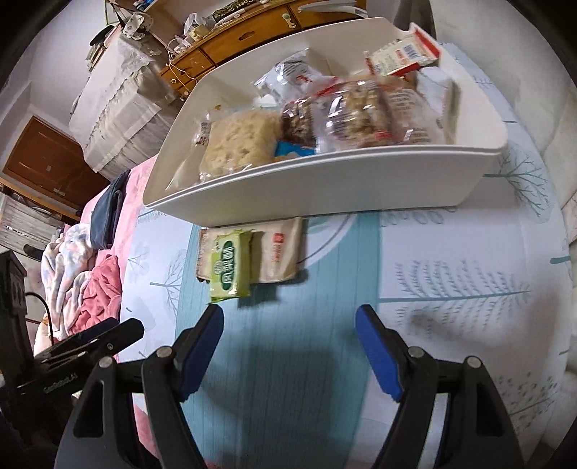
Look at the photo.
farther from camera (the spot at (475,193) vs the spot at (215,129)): spot at (215,129)
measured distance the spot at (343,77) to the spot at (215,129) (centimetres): 20.4
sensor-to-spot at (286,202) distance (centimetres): 17.8
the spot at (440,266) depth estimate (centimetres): 14.8
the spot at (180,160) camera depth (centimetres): 24.0
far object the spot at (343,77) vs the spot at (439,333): spot at (343,77)
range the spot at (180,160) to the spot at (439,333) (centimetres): 32.9
